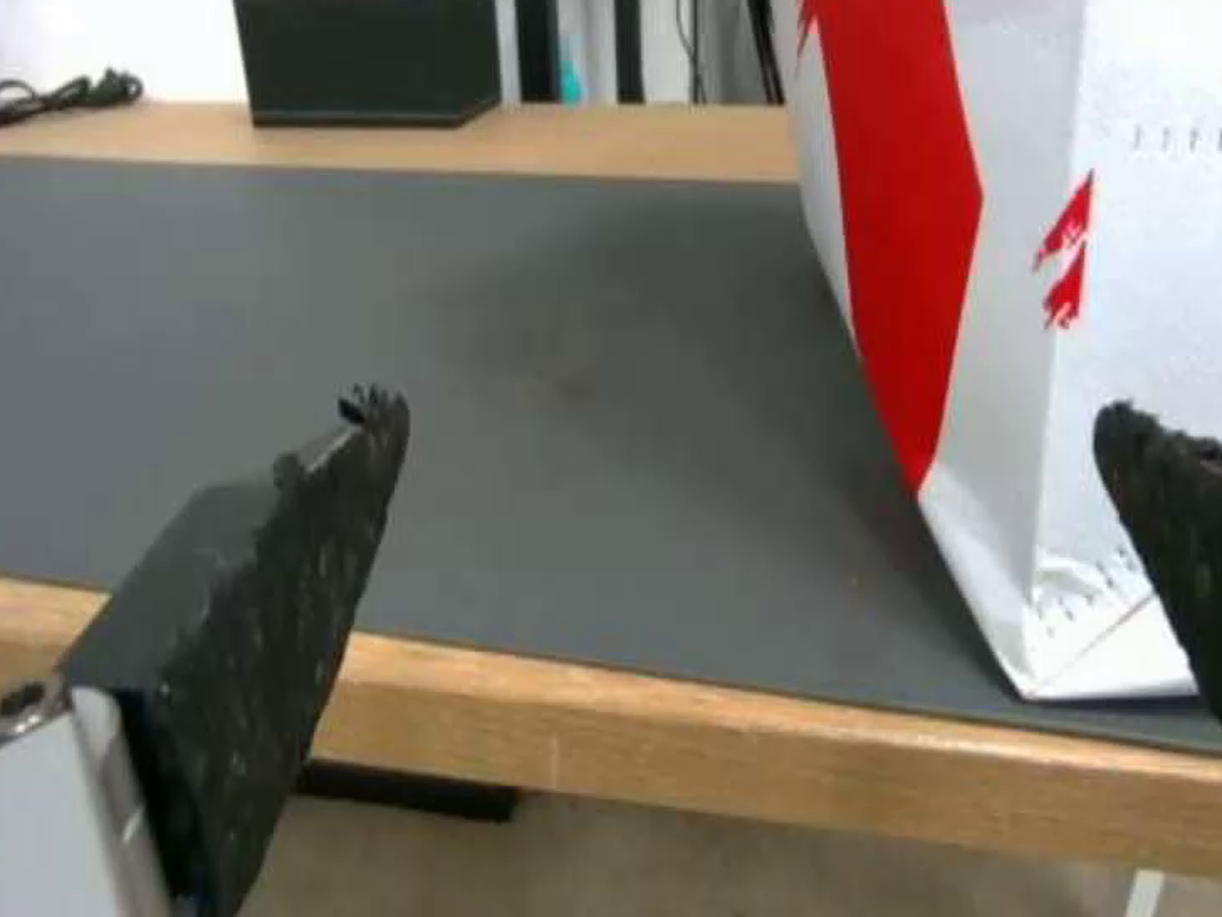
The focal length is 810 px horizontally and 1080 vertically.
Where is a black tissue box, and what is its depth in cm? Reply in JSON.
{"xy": [338, 51], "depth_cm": 71.3}
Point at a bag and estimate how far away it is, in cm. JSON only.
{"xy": [1132, 84], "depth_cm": 16.0}
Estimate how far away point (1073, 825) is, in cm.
19.7
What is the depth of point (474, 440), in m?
0.299
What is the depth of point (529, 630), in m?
0.223
